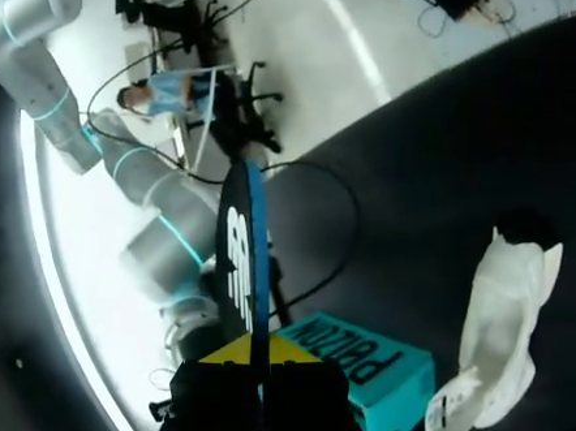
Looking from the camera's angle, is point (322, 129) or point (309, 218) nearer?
point (309, 218)

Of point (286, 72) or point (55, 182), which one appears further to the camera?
point (55, 182)

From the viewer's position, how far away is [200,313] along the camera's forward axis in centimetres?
31.4

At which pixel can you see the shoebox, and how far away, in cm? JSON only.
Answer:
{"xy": [360, 360], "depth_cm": 43.8}

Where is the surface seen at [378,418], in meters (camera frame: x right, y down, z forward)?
(0.145, 0.299, 0.313)

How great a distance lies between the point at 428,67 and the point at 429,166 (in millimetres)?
856

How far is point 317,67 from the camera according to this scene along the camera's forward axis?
1.52 m

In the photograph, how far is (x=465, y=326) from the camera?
22.2 cm

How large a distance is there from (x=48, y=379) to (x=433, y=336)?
11.961 feet

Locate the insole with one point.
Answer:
(240, 248)

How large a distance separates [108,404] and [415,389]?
131.52 inches

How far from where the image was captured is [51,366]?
1846 millimetres

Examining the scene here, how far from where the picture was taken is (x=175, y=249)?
33.0 centimetres

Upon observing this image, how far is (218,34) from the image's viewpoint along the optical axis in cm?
268.2

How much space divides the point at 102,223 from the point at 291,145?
2.17 meters

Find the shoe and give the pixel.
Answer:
(503,327)

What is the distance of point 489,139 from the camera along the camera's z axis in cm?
23.5

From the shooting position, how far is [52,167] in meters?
2.27

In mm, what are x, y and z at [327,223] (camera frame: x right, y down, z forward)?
(86, 16, 590)

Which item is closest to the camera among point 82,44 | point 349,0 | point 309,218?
point 309,218
